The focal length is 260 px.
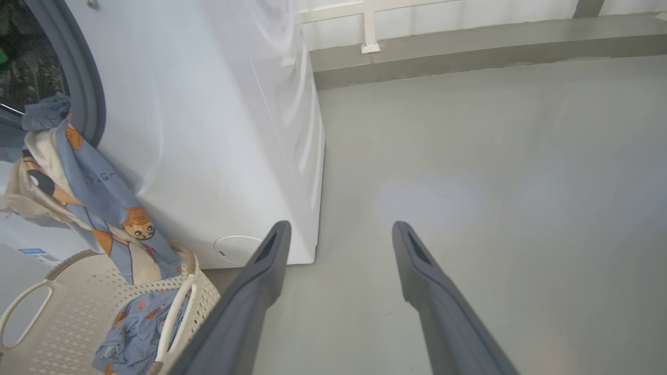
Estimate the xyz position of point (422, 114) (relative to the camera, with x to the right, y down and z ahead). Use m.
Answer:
(0.268, -0.215, 0.757)

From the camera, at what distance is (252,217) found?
356 millimetres

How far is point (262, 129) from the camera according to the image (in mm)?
271

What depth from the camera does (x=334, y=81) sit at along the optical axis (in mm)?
936

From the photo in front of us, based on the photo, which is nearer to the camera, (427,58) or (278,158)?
(278,158)

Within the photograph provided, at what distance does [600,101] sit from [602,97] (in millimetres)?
32

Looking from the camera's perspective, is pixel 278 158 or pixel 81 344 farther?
pixel 81 344

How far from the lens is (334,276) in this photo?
0.456 m

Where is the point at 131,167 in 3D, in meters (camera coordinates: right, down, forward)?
(-0.248, -0.025, 0.313)

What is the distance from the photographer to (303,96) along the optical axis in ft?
1.524

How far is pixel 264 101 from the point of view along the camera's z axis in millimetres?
280

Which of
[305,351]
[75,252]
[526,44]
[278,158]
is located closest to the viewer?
[278,158]

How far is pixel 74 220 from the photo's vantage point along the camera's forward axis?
30.3cm

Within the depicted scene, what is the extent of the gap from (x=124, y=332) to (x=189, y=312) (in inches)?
7.75

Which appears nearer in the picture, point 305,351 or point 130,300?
point 305,351

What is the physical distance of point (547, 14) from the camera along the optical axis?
955 mm

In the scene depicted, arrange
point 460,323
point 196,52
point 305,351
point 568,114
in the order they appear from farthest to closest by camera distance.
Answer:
point 568,114 > point 305,351 > point 196,52 > point 460,323

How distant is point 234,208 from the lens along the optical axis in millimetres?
343

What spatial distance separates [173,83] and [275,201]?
169mm

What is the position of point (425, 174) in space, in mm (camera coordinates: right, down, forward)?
(217, -31, 591)

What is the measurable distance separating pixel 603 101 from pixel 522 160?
37.6cm

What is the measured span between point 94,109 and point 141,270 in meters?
0.205

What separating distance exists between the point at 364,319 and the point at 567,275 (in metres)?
0.328
